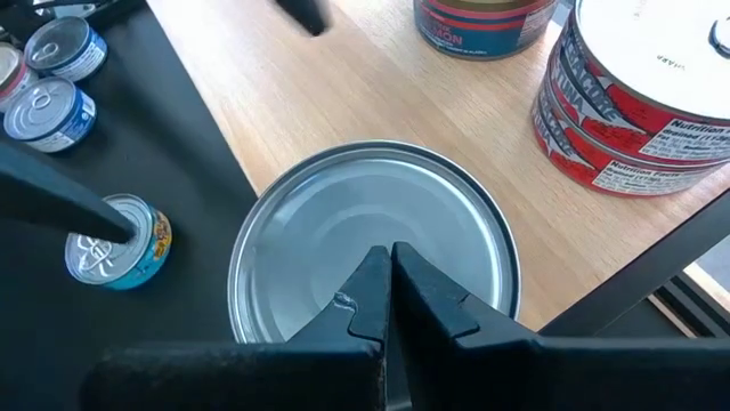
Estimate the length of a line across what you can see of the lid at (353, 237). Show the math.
True span ≈ 8.0 cm
Opposite edges: (234, 251), (504, 221)
Span in pixels = √((504 − 234)² + (251 − 221)²) = 272 px
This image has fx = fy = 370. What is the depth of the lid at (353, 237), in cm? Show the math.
Depth = focal length × true span / span in pixels = 370 × 8.0 / 272 = 10.9 cm
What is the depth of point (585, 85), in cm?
11.6
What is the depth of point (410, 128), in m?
0.171
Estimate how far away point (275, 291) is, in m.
0.110
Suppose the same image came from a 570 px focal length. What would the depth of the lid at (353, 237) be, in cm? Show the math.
Depth = focal length × true span / span in pixels = 570 × 8.0 / 272 = 16.8 cm
